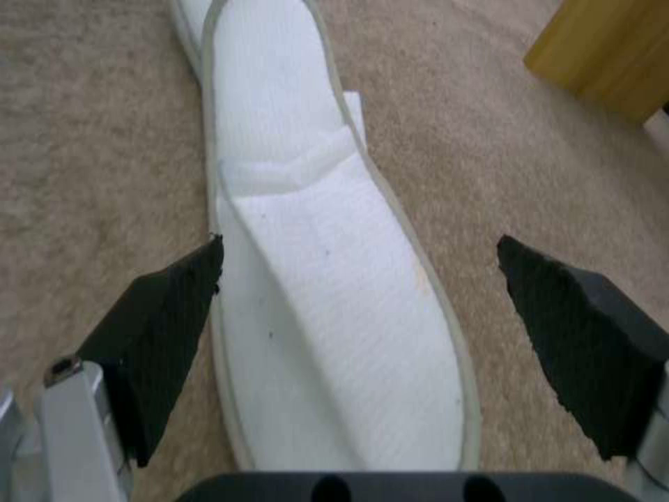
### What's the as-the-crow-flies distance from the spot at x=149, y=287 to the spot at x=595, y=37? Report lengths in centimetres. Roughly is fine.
71 centimetres

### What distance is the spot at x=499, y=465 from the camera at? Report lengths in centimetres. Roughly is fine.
18 centimetres

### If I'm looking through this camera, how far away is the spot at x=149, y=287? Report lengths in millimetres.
82 millimetres

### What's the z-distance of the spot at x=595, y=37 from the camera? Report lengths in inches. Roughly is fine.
21 inches

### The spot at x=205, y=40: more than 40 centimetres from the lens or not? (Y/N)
N

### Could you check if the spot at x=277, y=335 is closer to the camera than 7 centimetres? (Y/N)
N

